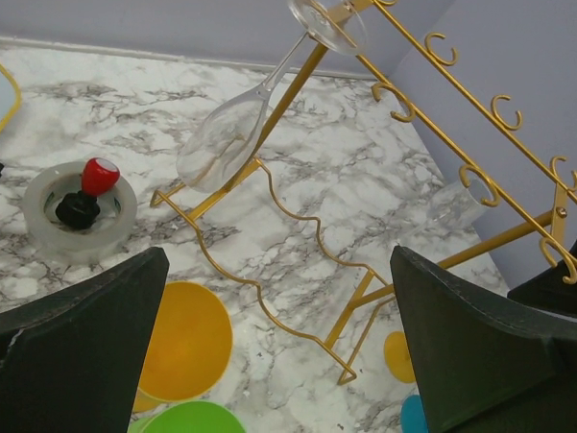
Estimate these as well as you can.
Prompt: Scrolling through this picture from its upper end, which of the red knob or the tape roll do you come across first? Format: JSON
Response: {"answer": "the red knob"}

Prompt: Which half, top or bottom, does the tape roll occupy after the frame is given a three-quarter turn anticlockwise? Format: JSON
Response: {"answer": "top"}

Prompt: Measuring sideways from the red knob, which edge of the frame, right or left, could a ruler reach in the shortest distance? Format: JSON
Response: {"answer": "left"}

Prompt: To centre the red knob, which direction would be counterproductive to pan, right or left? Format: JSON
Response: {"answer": "right"}

